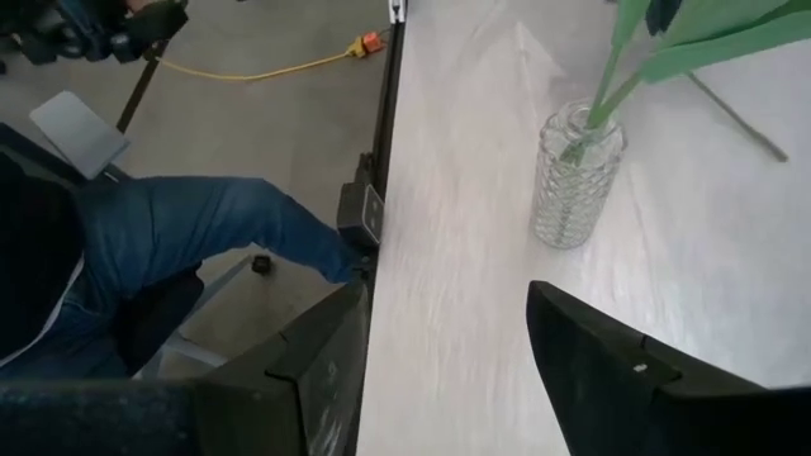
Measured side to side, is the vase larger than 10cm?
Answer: nope
